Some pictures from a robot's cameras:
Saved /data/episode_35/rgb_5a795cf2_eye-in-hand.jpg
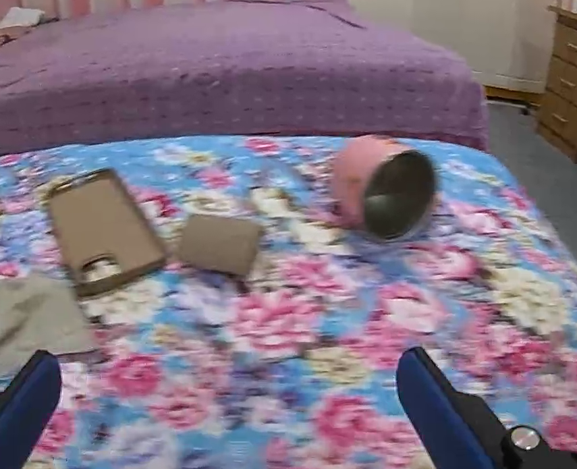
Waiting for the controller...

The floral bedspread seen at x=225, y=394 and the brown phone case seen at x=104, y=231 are 18.1 centimeters apart.
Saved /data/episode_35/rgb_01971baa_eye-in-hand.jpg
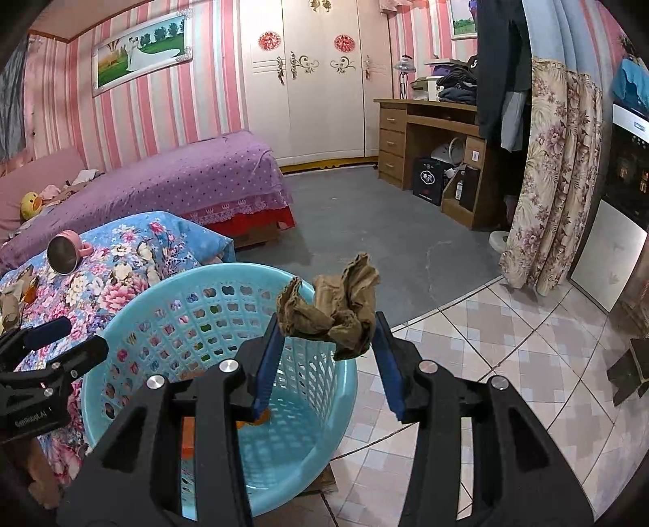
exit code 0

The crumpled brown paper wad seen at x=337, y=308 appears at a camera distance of 10.7 centimeters.
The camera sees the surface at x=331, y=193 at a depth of 189.1 centimeters.
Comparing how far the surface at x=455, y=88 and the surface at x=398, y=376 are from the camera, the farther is the surface at x=455, y=88.
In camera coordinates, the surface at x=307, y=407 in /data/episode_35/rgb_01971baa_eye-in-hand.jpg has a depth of 32.9 centimeters.
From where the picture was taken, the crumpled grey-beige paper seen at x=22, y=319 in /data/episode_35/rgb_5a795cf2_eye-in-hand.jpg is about 21.9 centimeters away.
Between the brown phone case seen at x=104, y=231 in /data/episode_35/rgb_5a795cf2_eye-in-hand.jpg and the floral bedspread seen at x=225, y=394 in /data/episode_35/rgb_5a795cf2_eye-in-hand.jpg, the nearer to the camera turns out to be the floral bedspread.
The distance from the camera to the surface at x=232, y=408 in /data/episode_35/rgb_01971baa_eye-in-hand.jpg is 6.0 centimeters.
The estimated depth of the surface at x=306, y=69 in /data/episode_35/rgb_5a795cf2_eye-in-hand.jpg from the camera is 92.0 centimeters.
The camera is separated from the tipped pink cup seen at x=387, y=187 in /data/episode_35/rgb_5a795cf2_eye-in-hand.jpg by 35.2 centimeters.
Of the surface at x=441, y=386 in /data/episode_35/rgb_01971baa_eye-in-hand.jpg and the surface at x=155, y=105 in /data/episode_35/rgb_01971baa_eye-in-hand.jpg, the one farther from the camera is the surface at x=155, y=105 in /data/episode_35/rgb_01971baa_eye-in-hand.jpg.
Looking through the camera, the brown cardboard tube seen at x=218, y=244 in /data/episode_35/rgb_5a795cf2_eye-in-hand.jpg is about 28.5 centimeters away.
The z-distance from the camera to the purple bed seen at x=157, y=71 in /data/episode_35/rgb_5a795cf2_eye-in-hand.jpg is 89.1 centimeters.
